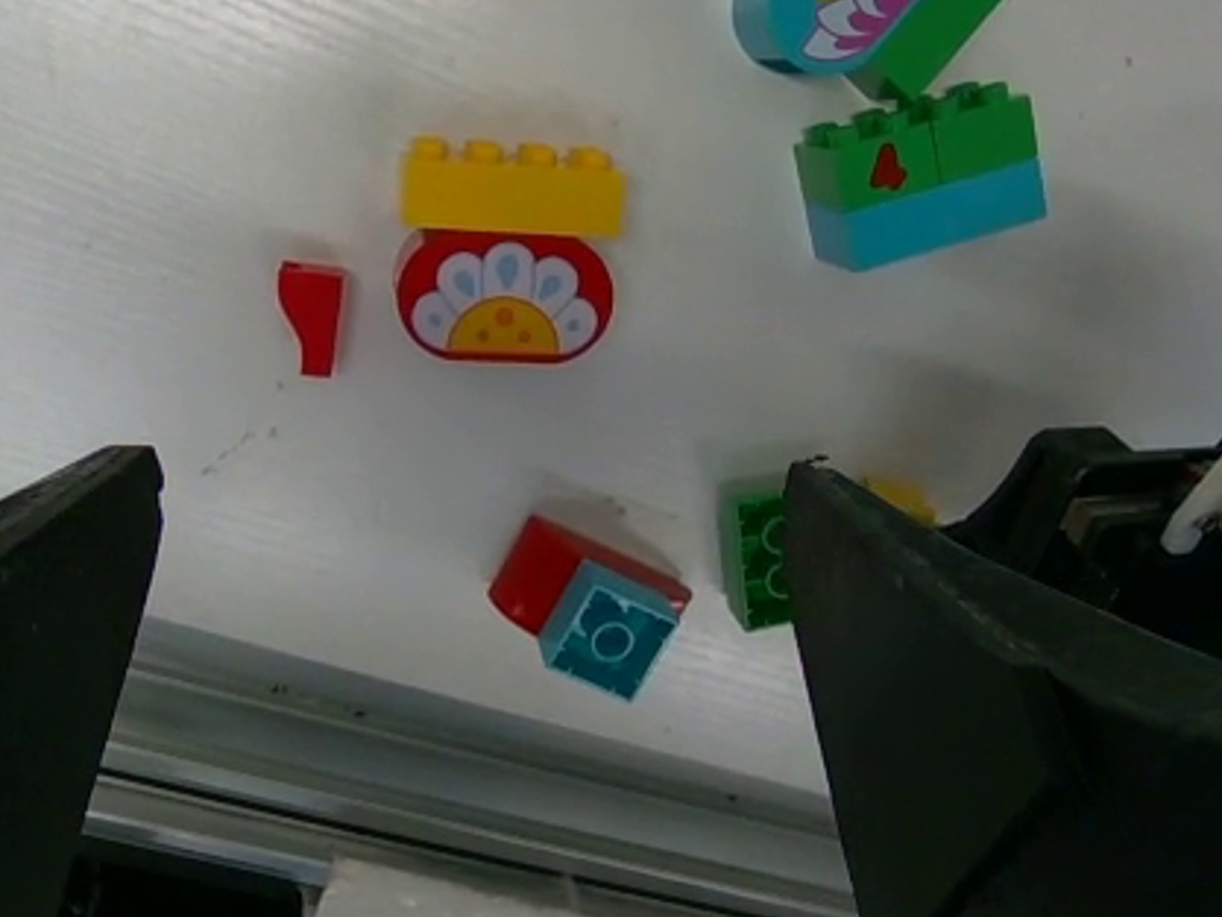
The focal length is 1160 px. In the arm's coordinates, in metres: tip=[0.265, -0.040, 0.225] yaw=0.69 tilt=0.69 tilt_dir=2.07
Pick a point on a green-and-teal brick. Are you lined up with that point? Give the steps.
Green-and-teal brick: pixel (921, 174)
Where the gripper would land if lowered straight down: (390, 273)
Offset right in the picture ≈ 0.158 m
Offset up in the picture ≈ 0.029 m
Picture right, in the arm's axes = (cos(yaw), sin(yaw)) = (cos(0.69), sin(0.69)) = (0.771, 0.637)
Picture up, in the arm's axes = (-sin(yaw), cos(yaw)) = (-0.637, 0.771)
Move = offset right × picture right + offset up × picture up = 0.158 × (0.771, 0.637) + 0.029 × (-0.637, 0.771) = (0.103, 0.123) m
Target = tip + move = (0.265, -0.040) + (0.103, 0.123) = (0.368, 0.083) m
Length of the move = √(0.103² + 0.123²) = 0.160 m
Lined up (within 0.02 m)? 0.160 ≥ 0.02, so no
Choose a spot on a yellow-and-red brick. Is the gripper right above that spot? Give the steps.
Yellow-and-red brick: pixel (511, 241)
Where the gripper would land if lowered straight down: (390, 273)
Offset right in the picture ≈ 0.035 m
Offset up in the picture ≈ 0.010 m
Picture right, in the arm's axes = (cos(yaw), sin(yaw)) = (cos(0.69), sin(0.69)) = (0.771, 0.637)
Picture up, in the arm's axes = (-sin(yaw), cos(yaw)) = (-0.637, 0.771)
Move = offset right × picture right + offset up × picture up = 0.035 × (0.771, 0.637) + 0.010 × (-0.637, 0.771) = (0.021, 0.030) m
Target = tip + move = (0.265, -0.040) + (0.021, 0.030) = (0.286, -0.010) m
Length of the move = √(0.021² + 0.030²) = 0.037 m
Lined up (within 0.02 m)? 0.037 ≥ 0.02, so no
